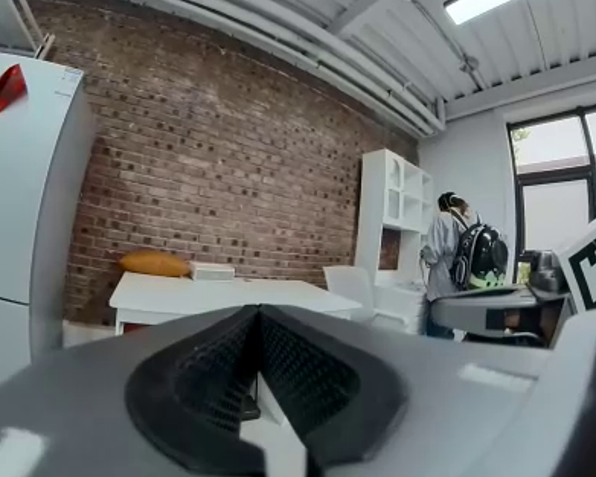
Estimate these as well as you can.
farther from camera: the point at (72, 287) or the point at (294, 48)? The point at (294, 48).
farther from camera: the point at (345, 329) or the point at (354, 176)? The point at (354, 176).
farther from camera: the point at (326, 342) or the point at (377, 162)? The point at (377, 162).
